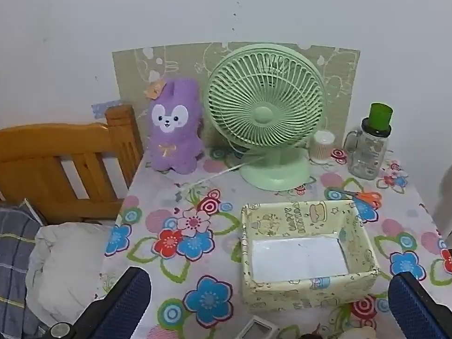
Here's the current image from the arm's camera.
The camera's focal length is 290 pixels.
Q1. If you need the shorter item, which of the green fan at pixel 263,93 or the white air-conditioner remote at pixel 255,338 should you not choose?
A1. the green fan

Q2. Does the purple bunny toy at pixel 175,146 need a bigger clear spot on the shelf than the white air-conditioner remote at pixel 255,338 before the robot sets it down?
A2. yes

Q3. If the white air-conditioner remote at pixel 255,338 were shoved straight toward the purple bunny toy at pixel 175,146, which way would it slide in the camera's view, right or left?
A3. left

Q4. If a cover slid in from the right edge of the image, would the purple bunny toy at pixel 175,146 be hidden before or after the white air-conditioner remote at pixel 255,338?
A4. after

